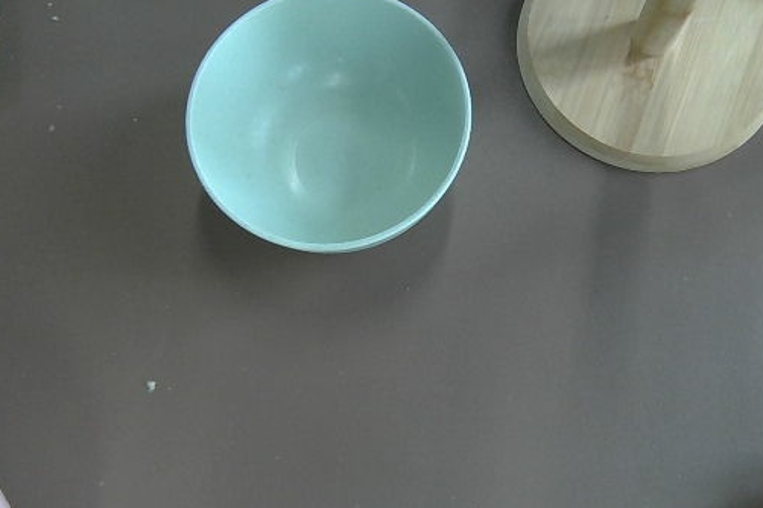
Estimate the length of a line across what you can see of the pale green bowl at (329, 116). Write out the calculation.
Actual size ~ 13.3 cm
Edge pixels: (197, 75), (459, 162)
Apparent size = sqrt((459 - 197)**2 + (162 - 75)**2) = 276 px
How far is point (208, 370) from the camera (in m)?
0.362
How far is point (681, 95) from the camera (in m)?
0.382
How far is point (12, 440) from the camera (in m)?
0.354
